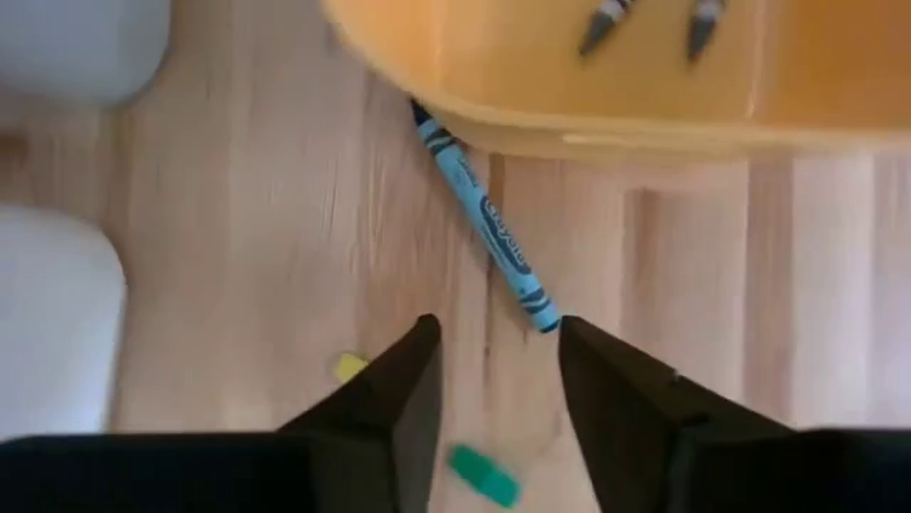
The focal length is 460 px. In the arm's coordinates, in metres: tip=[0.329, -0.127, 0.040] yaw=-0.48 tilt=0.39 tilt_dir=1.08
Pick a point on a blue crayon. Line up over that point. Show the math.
Blue crayon: pixel (487, 237)
Where the gripper would land: (495, 315)
Gap right in the picture ≈ -0.003 m
Gap up in the picture ≈ 0.025 m
Picture right, in the arm's axes = (cos(yaw), sin(yaw)) = (cos(-0.48), sin(-0.48)) = (0.887, -0.462)
Picture up, in the arm's axes = (-sin(yaw), cos(yaw)) = (0.462, 0.887)
Move = gap right × picture right + gap up × picture up = -0.003 × (0.887, -0.462) + 0.025 × (0.462, 0.887) = (0.009, 0.024) m
Target = tip + move = (0.329, -0.127) + (0.009, 0.024) = (0.338, -0.103) m
Length of the move = √(0.009² + 0.024²) = 0.026 m
Already lined up (within 0.02 m)? 0.026 ≥ 0.02, so no
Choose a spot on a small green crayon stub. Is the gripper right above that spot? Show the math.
Small green crayon stub: pixel (480, 475)
Where the gripper would land: (495, 315)
Gap right in the picture ≈ -0.005 m
Gap up in the picture ≈ -0.053 m
Picture right, in the arm's axes = (cos(yaw), sin(yaw)) = (cos(-0.48), sin(-0.48)) = (0.887, -0.462)
Picture up, in the arm's axes = (-sin(yaw), cos(yaw)) = (0.462, 0.887)
Move = gap right × picture right + gap up × picture up = -0.005 × (0.887, -0.462) + (-0.053) × (0.462, 0.887) = (-0.029, -0.045) m
Target = tip + move = (0.329, -0.127) + (-0.029, -0.045) = (0.300, -0.172) m
Length of the move = √((-0.029)² + (-0.045)²) = 0.054 m
Lined up (within 0.02 m)? 0.054 ≥ 0.02, so no
